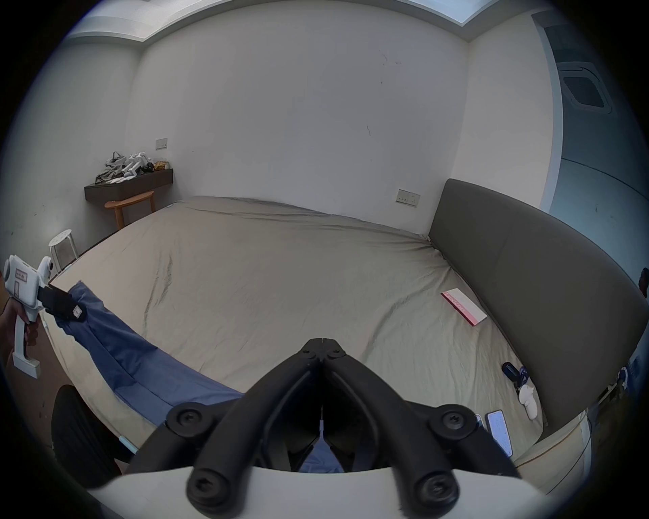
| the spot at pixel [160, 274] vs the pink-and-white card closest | spot at pixel [160, 274] |
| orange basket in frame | no |
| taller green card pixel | not in view |
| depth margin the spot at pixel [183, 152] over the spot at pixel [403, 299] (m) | 0.526 |
